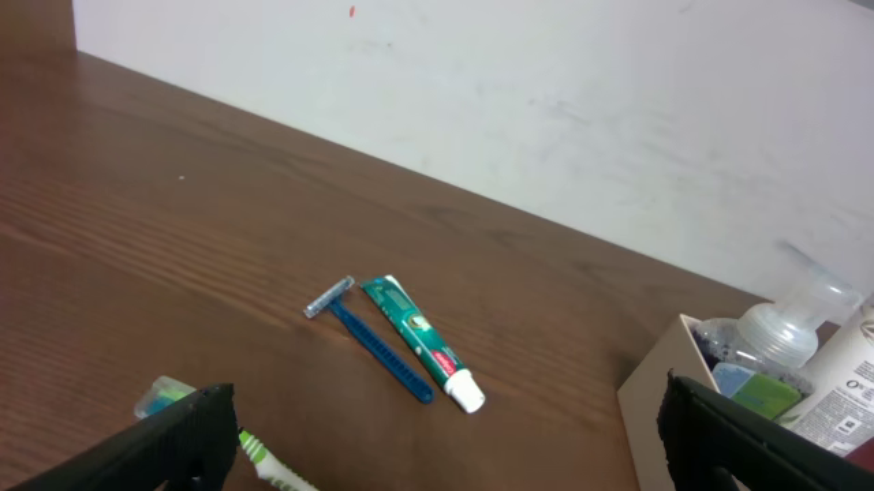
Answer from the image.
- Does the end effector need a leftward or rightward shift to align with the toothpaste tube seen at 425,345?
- Left
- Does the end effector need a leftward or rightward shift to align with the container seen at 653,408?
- Right
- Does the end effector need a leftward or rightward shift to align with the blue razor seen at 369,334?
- Left
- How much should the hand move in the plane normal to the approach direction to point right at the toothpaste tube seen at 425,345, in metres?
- Left: 0.011 m; down: 0.135 m
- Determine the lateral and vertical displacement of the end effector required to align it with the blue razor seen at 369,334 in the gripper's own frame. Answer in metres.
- Left: 0.053 m; down: 0.131 m
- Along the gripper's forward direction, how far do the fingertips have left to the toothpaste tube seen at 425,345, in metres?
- 0.189 m
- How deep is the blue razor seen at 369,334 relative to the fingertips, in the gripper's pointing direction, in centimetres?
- 19.5 cm
